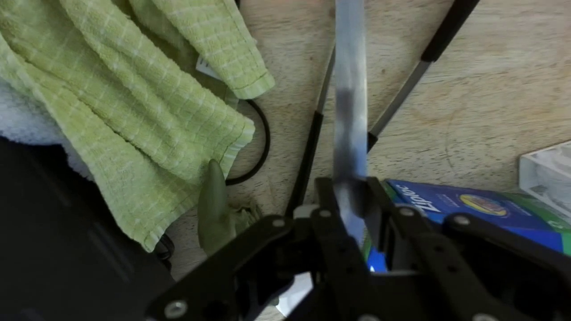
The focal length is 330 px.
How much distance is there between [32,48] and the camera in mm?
193

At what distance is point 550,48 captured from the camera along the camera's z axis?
296 mm

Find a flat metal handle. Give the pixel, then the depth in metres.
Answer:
(351, 88), 0.158 metres

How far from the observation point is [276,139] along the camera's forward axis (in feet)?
0.98

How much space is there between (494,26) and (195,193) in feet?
0.99

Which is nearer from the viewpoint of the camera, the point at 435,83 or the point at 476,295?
the point at 476,295

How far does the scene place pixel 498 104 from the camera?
1.017ft

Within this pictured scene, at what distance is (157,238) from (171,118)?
0.11 meters

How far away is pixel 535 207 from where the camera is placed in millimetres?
322

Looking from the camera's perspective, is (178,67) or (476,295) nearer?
(476,295)

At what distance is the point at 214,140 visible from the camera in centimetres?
27.0

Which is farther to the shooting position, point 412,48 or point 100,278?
point 412,48

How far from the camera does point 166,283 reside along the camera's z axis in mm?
299

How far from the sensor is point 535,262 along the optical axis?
0.10m

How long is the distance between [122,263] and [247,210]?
0.11 meters

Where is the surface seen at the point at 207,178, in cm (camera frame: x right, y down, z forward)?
(-6.8, 1.3, 27.7)

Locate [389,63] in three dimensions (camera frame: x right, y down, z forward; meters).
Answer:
(0.088, -0.087, 0.285)

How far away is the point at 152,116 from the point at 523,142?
0.35 m

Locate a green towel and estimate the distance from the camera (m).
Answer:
(147,112), 0.235 m
